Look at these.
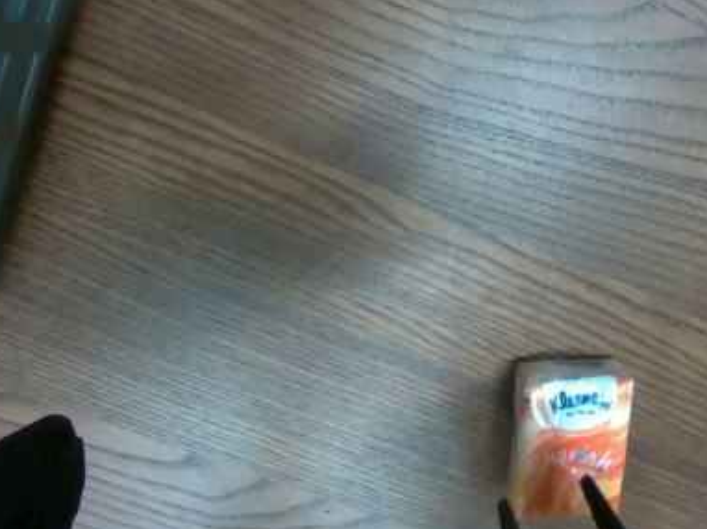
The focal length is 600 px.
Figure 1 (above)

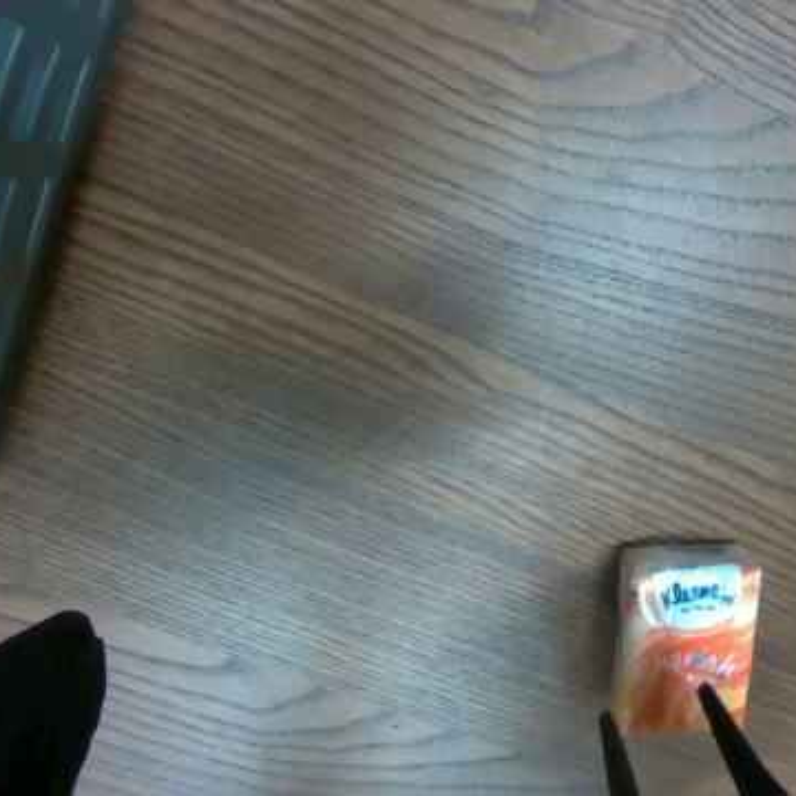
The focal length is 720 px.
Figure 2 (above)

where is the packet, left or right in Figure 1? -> Right
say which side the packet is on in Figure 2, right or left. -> Right
